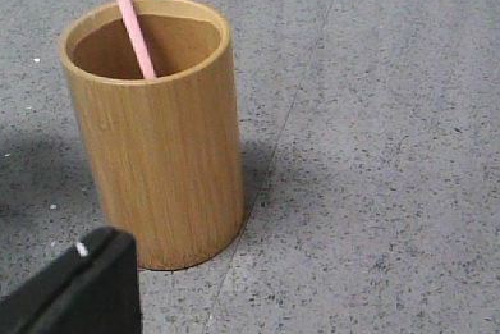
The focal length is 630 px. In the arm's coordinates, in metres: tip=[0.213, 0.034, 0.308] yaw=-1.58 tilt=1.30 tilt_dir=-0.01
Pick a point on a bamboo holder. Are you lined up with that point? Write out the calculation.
Bamboo holder: at (161, 141)
Where the gripper would land if lowered vertically: below the image
Offset right in the image ≈ -0.077 m
Offset up in the image ≈ 0.154 m
Image right, in the arm's axes = (cos(yaw), sin(yaw)) = (cos(-1.58), sin(-1.58)) = (-0.009, -1.000)
Image up, in the arm's axes = (-sin(yaw), cos(yaw)) = (1.000, -0.009)
Move = offset right * image right + offset up * image up = -0.077 * (-0.009, -1.000) + 0.154 * (1.000, -0.009) = (0.155, 0.076) m
Goal = tip + move = (0.213, 0.034) + (0.155, 0.076) = (0.368, 0.110) m
Distance to move = sqrt(0.155^2 + 0.076^2) = 0.173 m
Lined up (within 0.02 m)? 0.173 >= 0.02, so no
